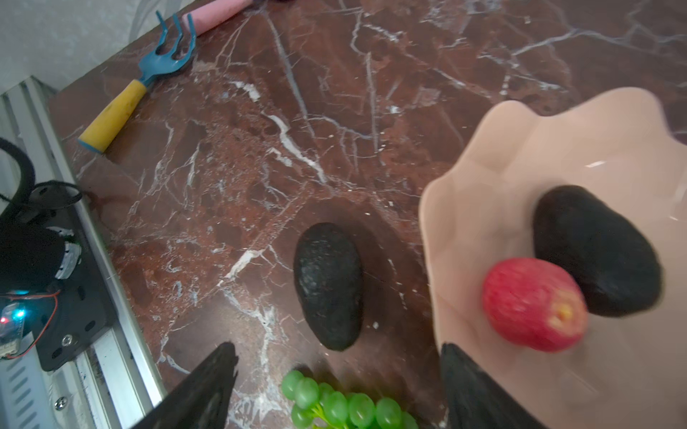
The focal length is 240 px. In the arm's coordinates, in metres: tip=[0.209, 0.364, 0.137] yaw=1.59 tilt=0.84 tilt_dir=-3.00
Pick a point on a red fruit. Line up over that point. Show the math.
Red fruit: pixel (533, 300)
Where the gripper would land: (348, 335)
Offset right in the image ≈ 0.118 m
Offset up in the image ≈ 0.021 m
Image right, in the arm's axes = (cos(yaw), sin(yaw)) = (cos(1.59), sin(1.59)) = (-0.019, 1.000)
Image up, in the arm's axes = (-sin(yaw), cos(yaw)) = (-1.000, -0.019)
Move = offset right × image right + offset up × image up = 0.118 × (-0.019, 1.000) + 0.021 × (-1.000, -0.019) = (-0.023, 0.118) m
Goal = tip + move = (0.209, 0.364) + (-0.023, 0.118) = (0.186, 0.482) m
Distance to move = √((-0.023)² + 0.118²) = 0.120 m
Lined up before moving (within 0.02 m)? 0.120 ≥ 0.02, so no
